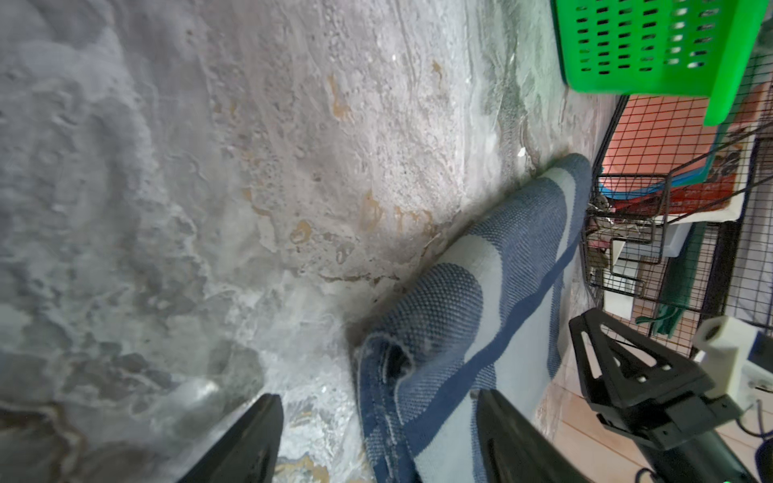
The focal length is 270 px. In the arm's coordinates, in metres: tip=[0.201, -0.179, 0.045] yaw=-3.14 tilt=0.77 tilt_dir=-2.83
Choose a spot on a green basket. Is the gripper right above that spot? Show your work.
Green basket: at (661, 47)
Going straight down, the gripper lands at: (328, 353)
Gap right in the picture ≈ 0.209 m
Gap up in the picture ≈ 0.143 m
Picture right, in the arm's axes = (cos(yaw), sin(yaw)) = (cos(-3.14), sin(-3.14)) = (-1.000, -0.002)
Picture up, in the arm's axes = (-sin(yaw), cos(yaw)) = (0.002, -1.000)
Move = gap right × picture right + gap up × picture up = 0.209 × (-1.000, -0.002) + 0.143 × (0.002, -1.000) = (-0.209, -0.143) m
Target = tip + move = (0.201, -0.179) + (-0.209, -0.143) = (-0.008, -0.322) m
Length of the move = √((-0.209)² + (-0.143)²) = 0.253 m
Lined up (within 0.02 m)? 0.253 ≥ 0.02, so no
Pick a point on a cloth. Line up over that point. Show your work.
Cloth: at (468, 334)
Going straight down, the gripper lands at: (328, 353)
Gap right in the picture ≈ 0.055 m
Gap up in the picture ≈ 0.002 m
Picture right, in the arm's axes = (cos(yaw), sin(yaw)) = (cos(-3.14), sin(-3.14)) = (-1.000, -0.002)
Picture up, in the arm's axes = (-sin(yaw), cos(yaw)) = (0.002, -1.000)
Move = gap right × picture right + gap up × picture up = 0.055 × (-1.000, -0.002) + 0.002 × (0.002, -1.000) = (-0.055, -0.002) m
Target = tip + move = (0.201, -0.179) + (-0.055, -0.002) = (0.146, -0.181) m
Length of the move = √((-0.055)² + (-0.002)²) = 0.055 m
Already lined up (within 0.02 m)? 0.055 ≥ 0.02, so no
